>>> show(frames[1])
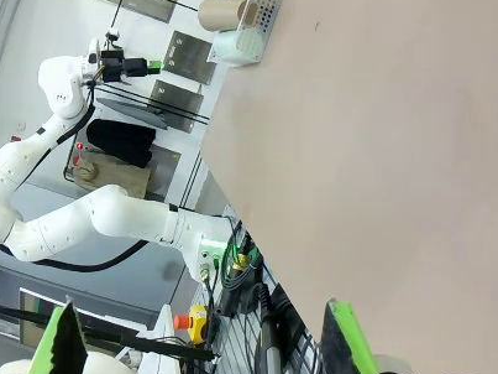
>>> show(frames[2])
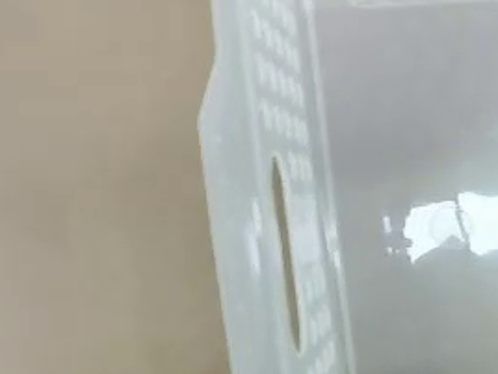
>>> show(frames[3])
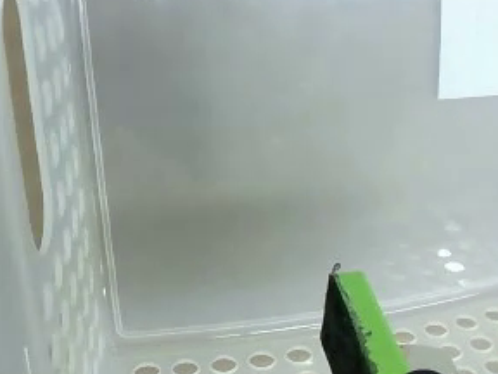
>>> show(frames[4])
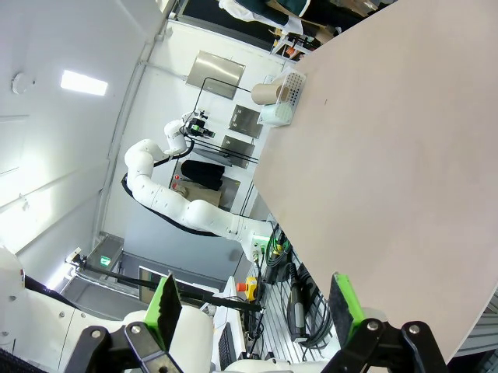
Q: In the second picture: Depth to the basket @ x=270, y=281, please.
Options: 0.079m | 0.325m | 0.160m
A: 0.160m
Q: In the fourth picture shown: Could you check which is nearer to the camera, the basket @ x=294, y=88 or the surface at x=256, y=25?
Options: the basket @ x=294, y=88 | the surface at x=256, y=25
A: the basket @ x=294, y=88
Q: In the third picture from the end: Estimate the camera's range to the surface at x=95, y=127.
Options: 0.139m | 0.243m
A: 0.243m
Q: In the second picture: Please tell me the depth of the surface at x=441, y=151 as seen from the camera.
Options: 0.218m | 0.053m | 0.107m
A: 0.218m
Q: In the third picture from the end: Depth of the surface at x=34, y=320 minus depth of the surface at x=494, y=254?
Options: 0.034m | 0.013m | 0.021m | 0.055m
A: 0.034m
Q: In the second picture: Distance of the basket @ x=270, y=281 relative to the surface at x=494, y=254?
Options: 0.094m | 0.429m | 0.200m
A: 0.094m
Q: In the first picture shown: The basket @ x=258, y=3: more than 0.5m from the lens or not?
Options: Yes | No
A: Yes
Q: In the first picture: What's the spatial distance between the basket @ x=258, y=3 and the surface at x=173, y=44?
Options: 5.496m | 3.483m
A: 3.483m
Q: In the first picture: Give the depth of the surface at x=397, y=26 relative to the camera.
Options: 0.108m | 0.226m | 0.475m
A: 0.475m
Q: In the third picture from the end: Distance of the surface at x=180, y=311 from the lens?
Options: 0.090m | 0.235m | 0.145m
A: 0.235m
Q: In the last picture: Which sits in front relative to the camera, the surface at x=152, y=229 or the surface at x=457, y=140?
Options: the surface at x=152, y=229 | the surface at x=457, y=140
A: the surface at x=457, y=140
